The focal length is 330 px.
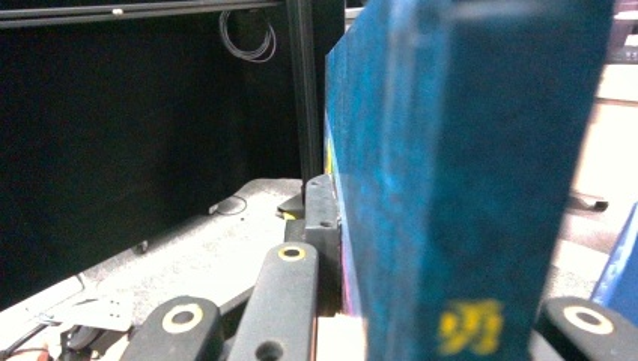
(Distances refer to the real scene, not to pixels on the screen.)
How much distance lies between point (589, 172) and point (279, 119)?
1295mm

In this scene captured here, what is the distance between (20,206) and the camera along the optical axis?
105.7 cm

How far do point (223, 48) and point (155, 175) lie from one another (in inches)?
23.90

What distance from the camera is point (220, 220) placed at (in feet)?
5.821

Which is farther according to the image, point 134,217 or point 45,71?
point 134,217

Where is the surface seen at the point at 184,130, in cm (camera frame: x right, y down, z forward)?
(-56.8, -21.9, 139.1)

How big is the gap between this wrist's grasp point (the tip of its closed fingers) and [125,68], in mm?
1297

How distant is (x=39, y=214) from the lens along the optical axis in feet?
3.629

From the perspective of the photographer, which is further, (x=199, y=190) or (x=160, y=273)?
(x=199, y=190)

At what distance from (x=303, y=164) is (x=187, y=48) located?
75.0 centimetres

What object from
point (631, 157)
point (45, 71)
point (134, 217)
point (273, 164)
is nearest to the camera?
point (45, 71)

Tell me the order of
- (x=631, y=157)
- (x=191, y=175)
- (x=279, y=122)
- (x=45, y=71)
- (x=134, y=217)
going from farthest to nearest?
(x=279, y=122) > (x=191, y=175) > (x=134, y=217) > (x=631, y=157) > (x=45, y=71)

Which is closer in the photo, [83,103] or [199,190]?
[83,103]

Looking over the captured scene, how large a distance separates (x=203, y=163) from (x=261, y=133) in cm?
33.6

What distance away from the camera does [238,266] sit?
1.452m

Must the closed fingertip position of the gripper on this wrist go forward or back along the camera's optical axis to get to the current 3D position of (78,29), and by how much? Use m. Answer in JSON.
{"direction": "forward", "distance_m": 0.892}

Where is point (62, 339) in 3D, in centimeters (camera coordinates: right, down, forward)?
(-27.5, 17.0, 34.9)

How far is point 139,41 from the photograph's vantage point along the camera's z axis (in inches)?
44.86

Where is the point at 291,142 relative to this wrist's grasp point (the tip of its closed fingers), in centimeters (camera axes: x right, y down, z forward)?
(-14.4, -21.1, 158.2)

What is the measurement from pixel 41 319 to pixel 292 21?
1.302 meters

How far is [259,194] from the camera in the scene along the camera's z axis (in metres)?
1.986

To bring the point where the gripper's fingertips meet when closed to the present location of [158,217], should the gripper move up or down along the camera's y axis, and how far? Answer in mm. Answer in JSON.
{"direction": "down", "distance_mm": 154}

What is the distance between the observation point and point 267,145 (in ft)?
5.699

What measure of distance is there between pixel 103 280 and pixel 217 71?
1060 millimetres

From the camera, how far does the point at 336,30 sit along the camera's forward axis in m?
1.360

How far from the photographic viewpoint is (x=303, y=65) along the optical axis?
1425mm

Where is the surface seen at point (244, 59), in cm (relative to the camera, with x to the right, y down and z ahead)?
(-32.5, -54.5, 145.3)
